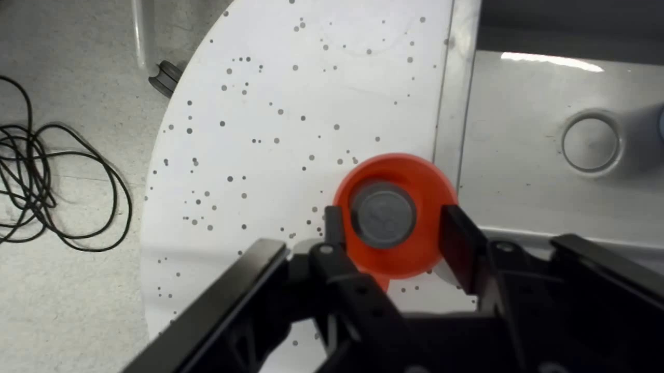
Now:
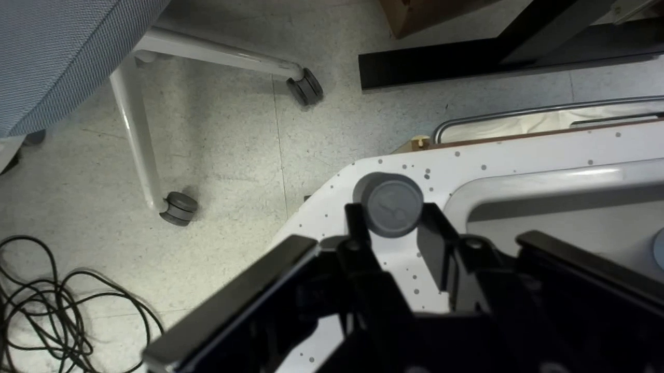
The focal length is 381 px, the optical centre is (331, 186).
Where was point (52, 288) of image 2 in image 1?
[24, 136]
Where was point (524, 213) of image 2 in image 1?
[534, 52]
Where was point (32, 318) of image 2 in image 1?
[0, 161]
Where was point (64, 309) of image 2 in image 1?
[33, 159]
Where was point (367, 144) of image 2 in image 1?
hidden
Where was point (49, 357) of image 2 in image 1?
[10, 204]
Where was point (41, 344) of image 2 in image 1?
[4, 188]
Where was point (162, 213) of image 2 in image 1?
[151, 78]
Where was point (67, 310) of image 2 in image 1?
[36, 160]
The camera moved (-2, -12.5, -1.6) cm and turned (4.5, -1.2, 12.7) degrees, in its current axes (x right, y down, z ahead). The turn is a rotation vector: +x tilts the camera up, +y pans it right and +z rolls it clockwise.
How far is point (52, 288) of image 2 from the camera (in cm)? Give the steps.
In image 1: (24, 136)
Lens distortion: small
Without the rotation = (24, 136) rotated by (-4.5, 1.2, -12.7) degrees = (37, 233)
Shift in y = 233 - 288 = -55 px
Pixels from centre = 233 - 186 = 47 px
Depth = (focal length · move down - pixels from centre · move ahead) / shift = (381 · (-12.5) - 47 · (-1.6)) / (-55) = (-4762.5 - (-75.2)) / (-55) = -4687.3 / (-55) = 85.2 cm
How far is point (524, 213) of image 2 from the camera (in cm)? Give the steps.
In image 1: (534, 52)
Lens distortion: small
Without the rotation = (534, 52) rotated by (-4.5, 1.2, -12.7) degrees = (508, 42)
Shift in y = 42 - 213 = -171 px
Pixels from centre = 42 - 186 = -144 px
Depth = (focal length · move down - pixels from centre · move ahead) / shift = (381 · (-12.5) - (-144) · (-1.6)) / (-171) = (-4762.5 - 230.4) / (-171) = -4992.9 / (-171) = 29.2 cm
